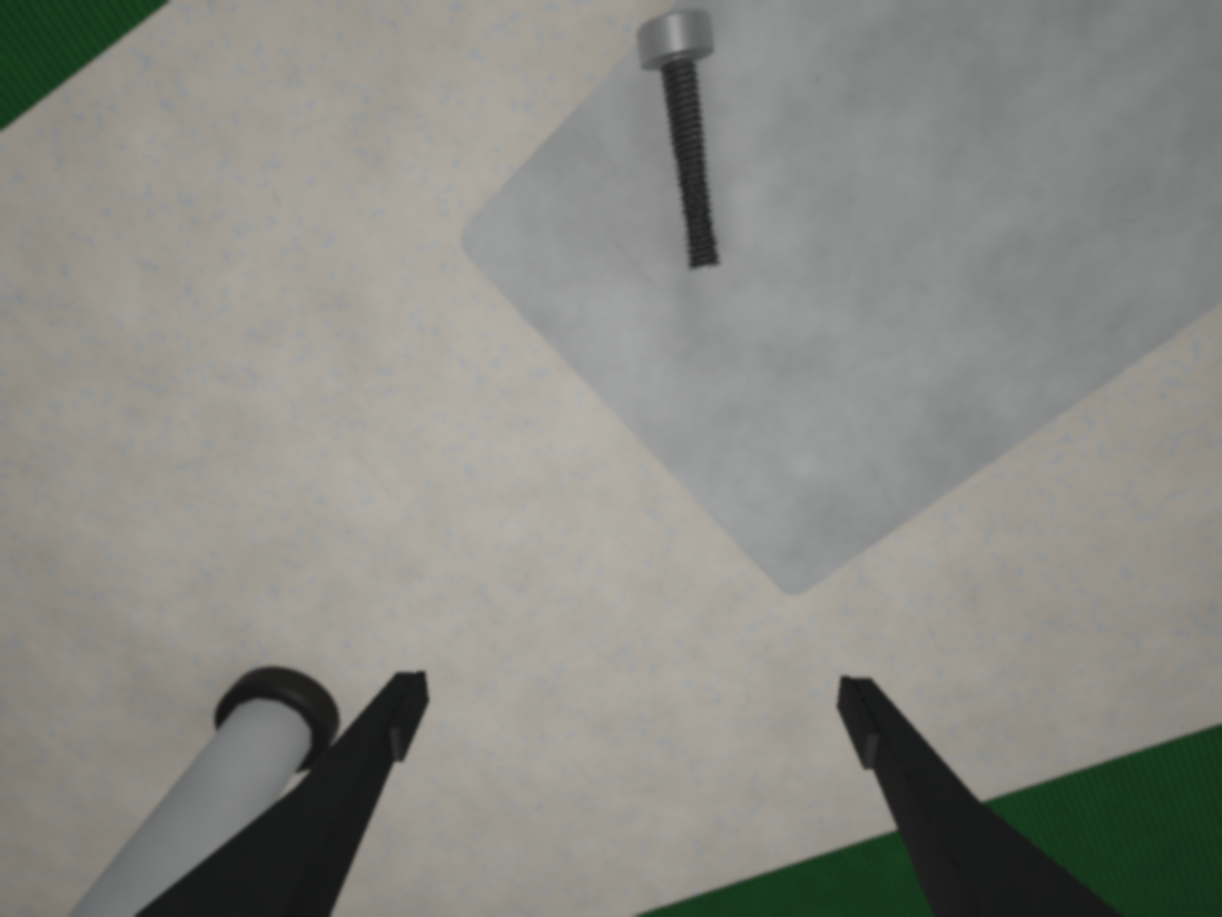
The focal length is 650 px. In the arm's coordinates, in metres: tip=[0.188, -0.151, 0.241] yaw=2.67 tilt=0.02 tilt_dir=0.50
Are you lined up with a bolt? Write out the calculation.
Bolt: at (676, 58)
Going straight down, the gripper lands at: (637, 361)
Error right in the image ≈ 0.019 m
Error up in the image ≈ 0.159 m
Image right, in the arm's axes = (cos(yaw), sin(yaw)) = (cos(2.67), sin(2.67)) = (-0.891, 0.454)
Image up, in the arm's axes = (-sin(yaw), cos(yaw)) = (-0.454, -0.891)
Move = error right * image right + error up * image up = 0.019 * (-0.891, 0.454) + 0.159 * (-0.454, -0.891) = (-0.089, -0.133) m
Goal = tip + move = (0.188, -0.151) + (-0.089, -0.133) = (0.099, -0.284) m
Length of the move = sqrt((-0.089)^2 + (-0.133)^2) = 0.160 m
Lined up (within 0.02 m)? 0.160 >= 0.02, so no
